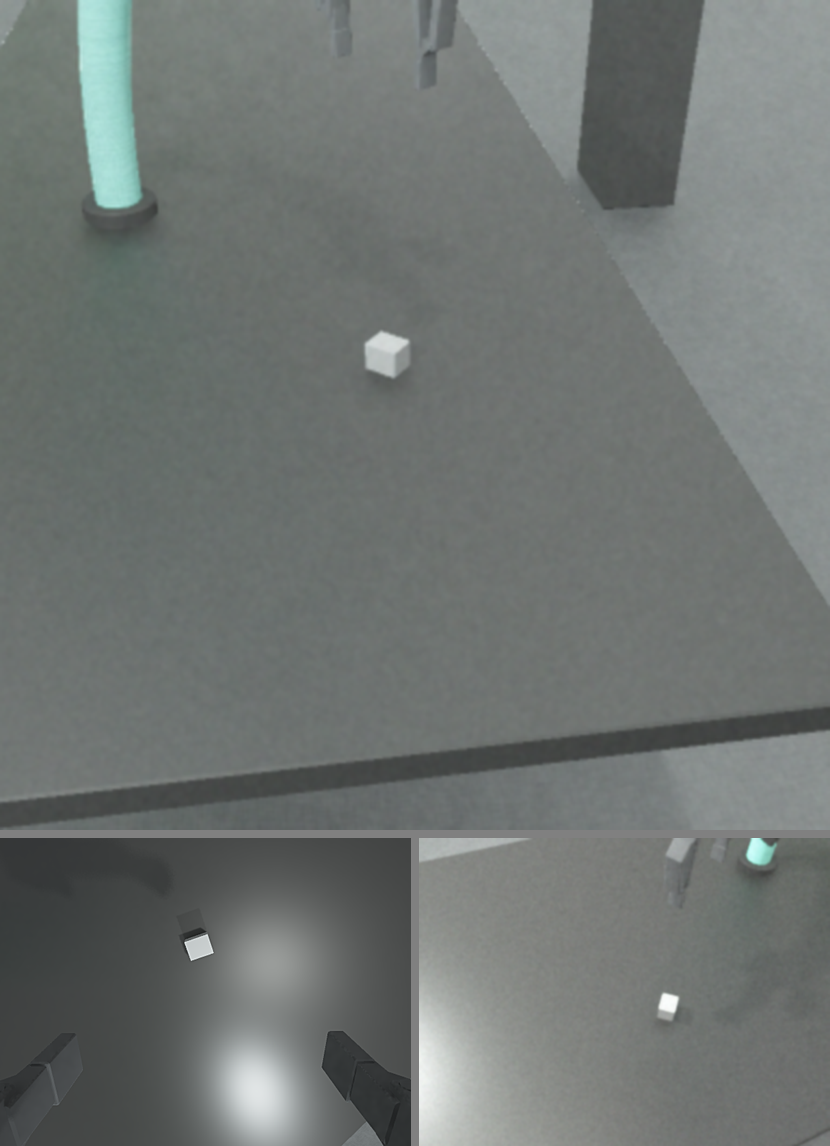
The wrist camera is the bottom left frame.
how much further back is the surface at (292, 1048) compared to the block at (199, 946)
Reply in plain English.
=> The distance from the camera to the surface at (292, 1048) exceeds that to the block at (199, 946) by 8.7 centimeters.
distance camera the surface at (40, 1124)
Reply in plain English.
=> The surface at (40, 1124) sits 48.2 centimeters from the camera.
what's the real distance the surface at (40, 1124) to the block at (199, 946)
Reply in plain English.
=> The real-world distance between the surface at (40, 1124) and the block at (199, 946) is approximately 44.5 centimeters.
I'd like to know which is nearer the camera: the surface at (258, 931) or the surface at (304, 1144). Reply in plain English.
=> Looking at the surface at (258, 931) and the surface at (304, 1144), the camera sits closer to the surface at (258, 931).
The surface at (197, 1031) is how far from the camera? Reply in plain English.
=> Looking through the camera, the surface at (197, 1031) is about 42.9 centimeters away.
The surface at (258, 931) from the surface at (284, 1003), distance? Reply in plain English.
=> The estimated distance from the surface at (284, 1003) to the surface at (258, 931) is 12.1 centimeters.
